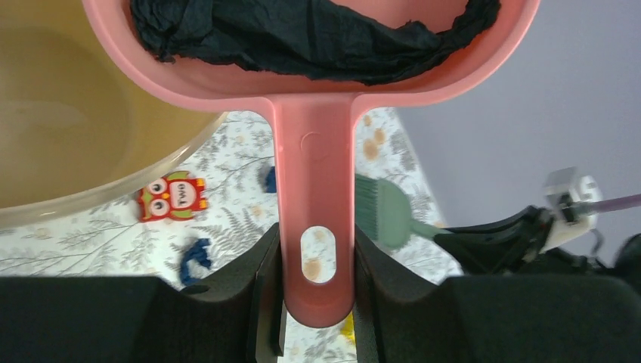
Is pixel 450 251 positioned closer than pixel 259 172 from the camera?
Yes

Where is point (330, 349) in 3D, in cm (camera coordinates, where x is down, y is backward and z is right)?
(23.6, -46.6, 1.2)

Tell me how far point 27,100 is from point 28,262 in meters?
0.15

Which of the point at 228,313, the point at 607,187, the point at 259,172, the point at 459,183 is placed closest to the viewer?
the point at 228,313

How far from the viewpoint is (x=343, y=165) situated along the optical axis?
0.11 metres

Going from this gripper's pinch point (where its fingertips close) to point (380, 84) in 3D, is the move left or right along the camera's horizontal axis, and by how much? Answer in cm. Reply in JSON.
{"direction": "right", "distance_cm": 2.3}

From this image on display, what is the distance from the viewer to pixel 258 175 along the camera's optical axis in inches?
17.25

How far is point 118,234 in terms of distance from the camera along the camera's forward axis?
1.075 ft

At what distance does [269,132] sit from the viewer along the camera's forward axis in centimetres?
45.8

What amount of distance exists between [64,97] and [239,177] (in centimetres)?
19.5

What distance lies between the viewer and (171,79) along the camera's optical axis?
111 millimetres

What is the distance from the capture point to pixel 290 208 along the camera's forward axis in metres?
0.11

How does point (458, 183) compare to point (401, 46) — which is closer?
point (401, 46)

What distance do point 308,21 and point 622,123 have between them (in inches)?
23.08

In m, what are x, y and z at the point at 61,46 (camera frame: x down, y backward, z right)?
(-0.134, -0.311, -0.252)

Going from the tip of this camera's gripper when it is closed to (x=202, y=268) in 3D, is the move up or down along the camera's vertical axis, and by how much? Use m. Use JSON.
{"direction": "down", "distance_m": 0.075}

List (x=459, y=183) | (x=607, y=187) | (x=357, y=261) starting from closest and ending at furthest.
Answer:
1. (x=357, y=261)
2. (x=607, y=187)
3. (x=459, y=183)

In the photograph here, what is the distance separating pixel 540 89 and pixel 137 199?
0.61m

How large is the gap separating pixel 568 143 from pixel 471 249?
316mm

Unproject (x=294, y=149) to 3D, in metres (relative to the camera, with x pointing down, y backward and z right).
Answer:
(-0.012, -0.106, -0.009)

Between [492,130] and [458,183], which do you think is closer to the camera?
[492,130]

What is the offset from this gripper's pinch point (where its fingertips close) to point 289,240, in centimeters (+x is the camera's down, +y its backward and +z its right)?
(0.1, 3.4, -0.9)

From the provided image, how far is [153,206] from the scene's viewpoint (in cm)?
33.6

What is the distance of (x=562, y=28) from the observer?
0.47 meters

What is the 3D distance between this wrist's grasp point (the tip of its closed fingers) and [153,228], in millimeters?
270

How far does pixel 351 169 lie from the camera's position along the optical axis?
10.7 cm

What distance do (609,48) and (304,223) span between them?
571mm
